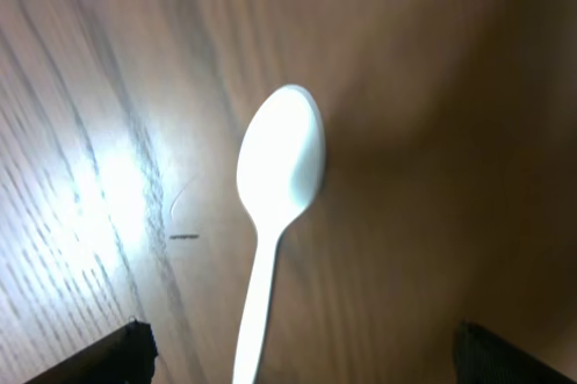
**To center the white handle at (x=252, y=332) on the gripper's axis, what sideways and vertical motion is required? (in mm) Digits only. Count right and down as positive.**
(-24, 73)

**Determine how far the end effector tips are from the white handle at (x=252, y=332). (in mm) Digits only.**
110

